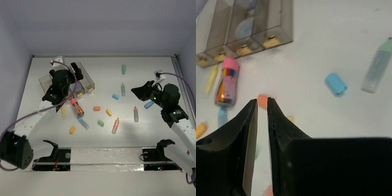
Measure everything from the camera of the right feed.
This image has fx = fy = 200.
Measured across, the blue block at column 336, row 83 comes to 2.9 centimetres.
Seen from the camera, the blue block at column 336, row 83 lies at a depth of 35.9 centimetres.
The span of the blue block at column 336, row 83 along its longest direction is 4.3 centimetres.
